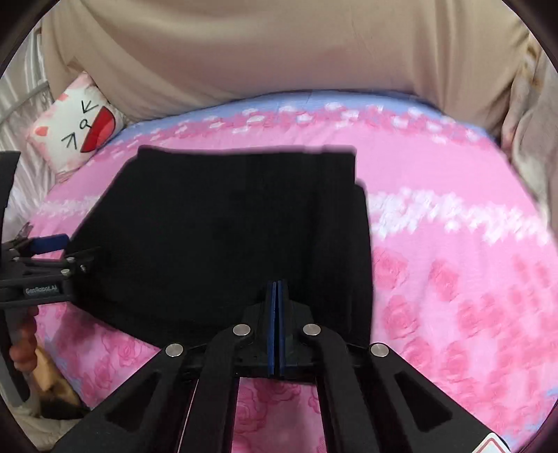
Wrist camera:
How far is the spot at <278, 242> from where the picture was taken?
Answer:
15.4 centimetres
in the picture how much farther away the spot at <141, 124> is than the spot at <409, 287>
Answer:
45.1 centimetres
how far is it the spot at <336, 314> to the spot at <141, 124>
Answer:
84.5 centimetres
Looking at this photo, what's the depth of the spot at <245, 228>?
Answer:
16.3 centimetres
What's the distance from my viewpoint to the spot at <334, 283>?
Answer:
13.4 centimetres
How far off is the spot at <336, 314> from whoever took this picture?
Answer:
12.4 centimetres
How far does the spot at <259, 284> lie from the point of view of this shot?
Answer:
13.9 centimetres
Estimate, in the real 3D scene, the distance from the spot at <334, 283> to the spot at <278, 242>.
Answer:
4.9 centimetres
